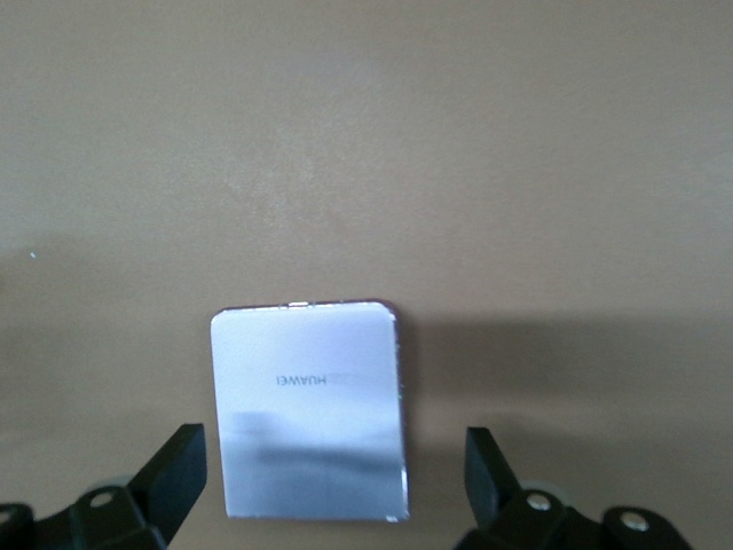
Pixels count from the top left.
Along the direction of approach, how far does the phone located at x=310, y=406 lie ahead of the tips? roughly 0.6 inches
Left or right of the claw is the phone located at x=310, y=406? left
